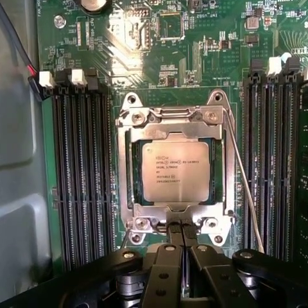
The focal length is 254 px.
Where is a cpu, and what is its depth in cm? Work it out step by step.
Pixel: (175, 169)
Endpoints: (141, 171), (209, 171)
Apparent size = 209 - 141 = 68 px
Physical size: about 4.4 cm
Distance = focal length * physical size / apparent size = 254 * 4.4 / 68 = 16.4 cm
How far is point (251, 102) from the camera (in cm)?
16.0
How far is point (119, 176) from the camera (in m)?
0.17
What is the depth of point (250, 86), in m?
0.16
